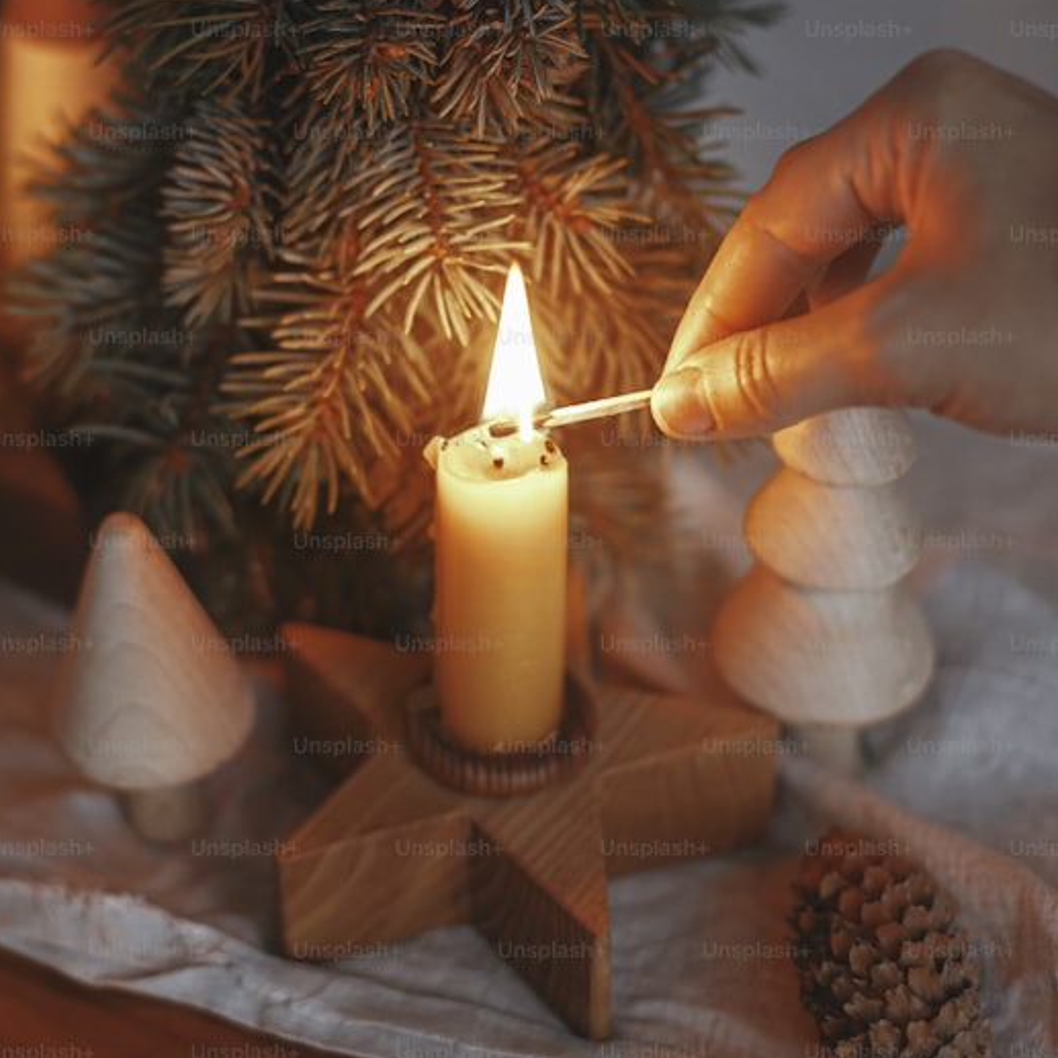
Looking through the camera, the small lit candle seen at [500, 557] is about 52.0 centimeters away.
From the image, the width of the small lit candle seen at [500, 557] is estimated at 2.8 centimeters.
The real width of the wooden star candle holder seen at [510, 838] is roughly 10.1 centimeters.
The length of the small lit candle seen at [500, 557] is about 10.3 centimeters.
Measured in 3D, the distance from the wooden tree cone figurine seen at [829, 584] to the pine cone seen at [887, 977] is 9.6 centimeters.
